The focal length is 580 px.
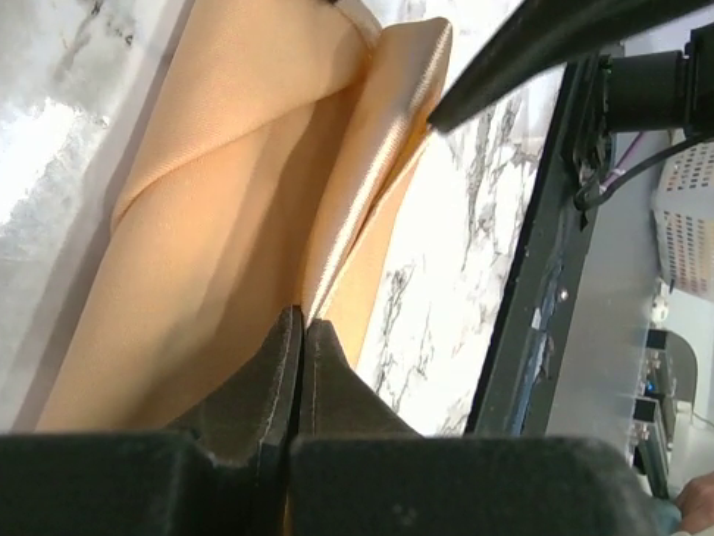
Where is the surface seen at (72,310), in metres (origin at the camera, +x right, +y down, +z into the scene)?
(-0.063, 0.009, 0.125)

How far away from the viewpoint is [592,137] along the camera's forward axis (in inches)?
18.29

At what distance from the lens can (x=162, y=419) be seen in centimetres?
13.2

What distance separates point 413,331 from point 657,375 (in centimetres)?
75.6

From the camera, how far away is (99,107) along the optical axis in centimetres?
12.6

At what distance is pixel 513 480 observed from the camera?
0.032 metres

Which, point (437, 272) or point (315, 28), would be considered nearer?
point (315, 28)

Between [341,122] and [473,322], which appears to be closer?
[341,122]

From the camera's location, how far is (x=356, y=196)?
14.7 cm

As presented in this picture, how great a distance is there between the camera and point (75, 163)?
123 millimetres

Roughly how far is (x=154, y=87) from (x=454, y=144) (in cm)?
17.3

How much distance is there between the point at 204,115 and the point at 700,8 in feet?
0.396

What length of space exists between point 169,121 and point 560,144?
1.194ft

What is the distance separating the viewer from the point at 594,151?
466 millimetres

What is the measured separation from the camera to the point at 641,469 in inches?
36.84

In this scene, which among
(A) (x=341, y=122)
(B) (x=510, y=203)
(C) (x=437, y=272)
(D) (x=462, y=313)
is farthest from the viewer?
(B) (x=510, y=203)

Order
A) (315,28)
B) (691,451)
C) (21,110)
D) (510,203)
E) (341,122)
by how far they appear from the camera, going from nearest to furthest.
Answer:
(21,110)
(315,28)
(341,122)
(510,203)
(691,451)

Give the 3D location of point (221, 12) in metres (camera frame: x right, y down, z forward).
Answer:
(-0.032, -0.061, 0.134)

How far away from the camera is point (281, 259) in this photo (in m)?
0.162

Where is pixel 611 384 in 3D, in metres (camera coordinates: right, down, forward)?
(0.284, 0.129, 0.651)

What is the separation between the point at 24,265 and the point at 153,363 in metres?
0.034

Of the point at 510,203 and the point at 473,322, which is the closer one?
the point at 473,322

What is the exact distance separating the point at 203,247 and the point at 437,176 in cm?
15.3
